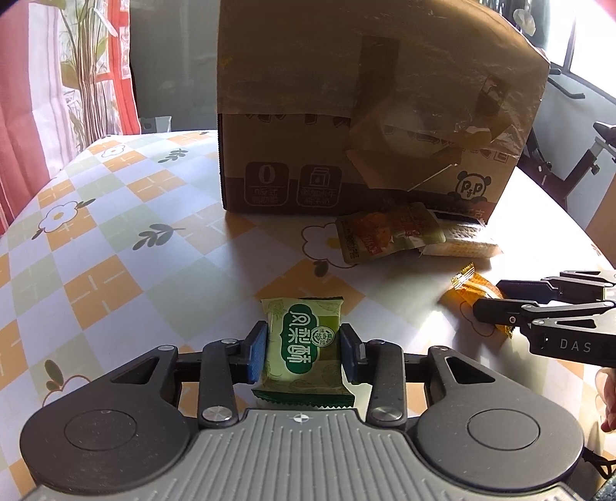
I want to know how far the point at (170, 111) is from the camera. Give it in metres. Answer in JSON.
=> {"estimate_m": 1.185}
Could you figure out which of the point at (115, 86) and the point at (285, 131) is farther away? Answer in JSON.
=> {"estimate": "point at (115, 86)"}
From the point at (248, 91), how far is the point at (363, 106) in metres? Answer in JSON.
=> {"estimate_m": 0.084}
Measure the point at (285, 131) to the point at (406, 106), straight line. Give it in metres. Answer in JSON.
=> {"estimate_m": 0.096}
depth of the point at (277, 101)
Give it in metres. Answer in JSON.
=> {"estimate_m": 0.185}
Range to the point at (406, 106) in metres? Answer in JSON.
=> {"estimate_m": 0.188}
